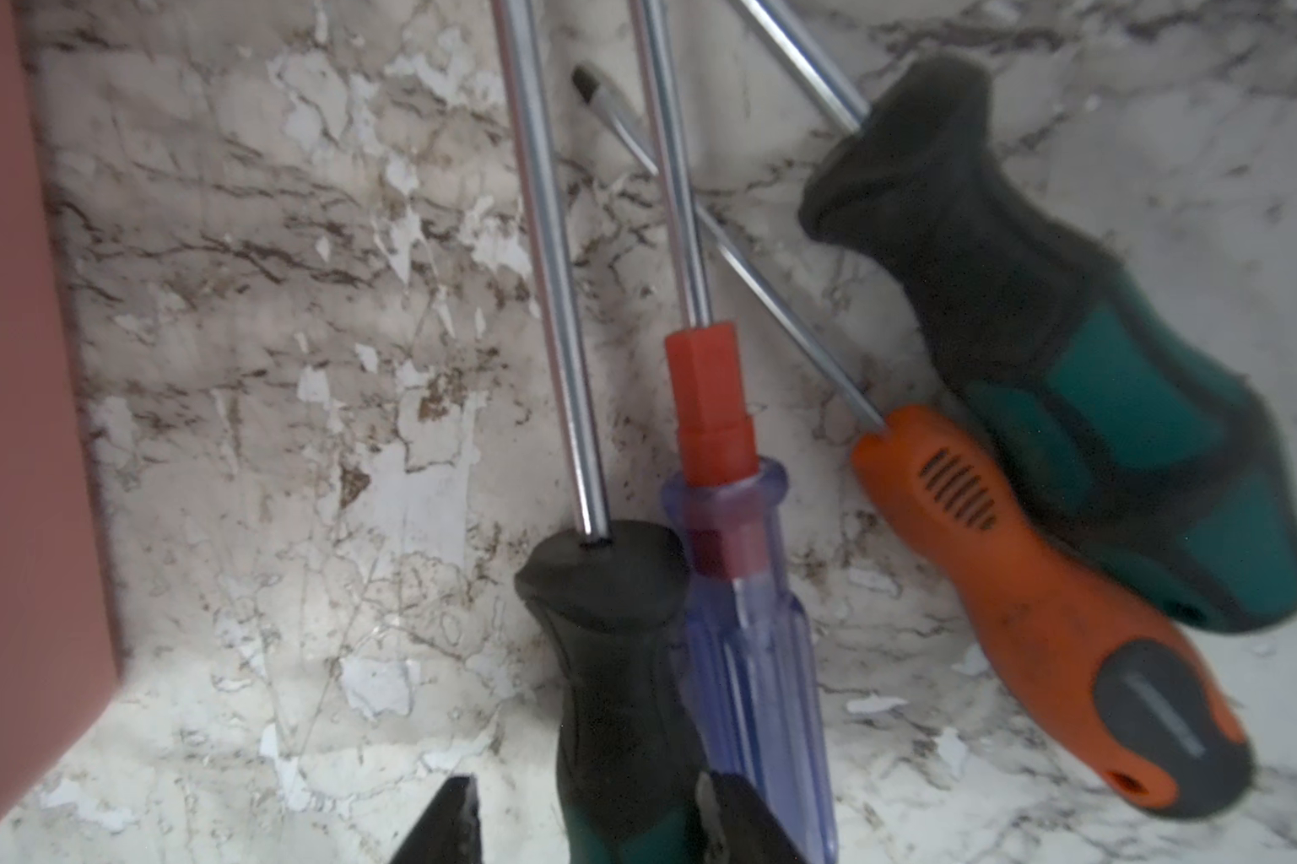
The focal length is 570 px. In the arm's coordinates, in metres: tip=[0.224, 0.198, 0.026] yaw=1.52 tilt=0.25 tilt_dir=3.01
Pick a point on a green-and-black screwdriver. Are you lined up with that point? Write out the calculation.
Green-and-black screwdriver: at (606, 655)
Where the gripper would land: (580, 816)
Gap right in the image ≈ 0.004 m
Gap up in the image ≈ 0.029 m
Image right, in the arm's axes = (cos(yaw), sin(yaw)) = (cos(1.52), sin(1.52)) = (0.051, 0.999)
Image up, in the arm's axes = (-sin(yaw), cos(yaw)) = (-0.999, 0.051)
Move = gap right * image right + gap up * image up = 0.004 * (0.051, 0.999) + 0.029 * (-0.999, 0.051) = (-0.029, 0.005) m
Target = tip + move = (0.224, 0.198) + (-0.029, 0.005) = (0.195, 0.203) m
Distance to move = sqrt((-0.029)^2 + 0.005^2) = 0.029 m
Lined up (within 0.02 m)? 0.029 >= 0.02, so no
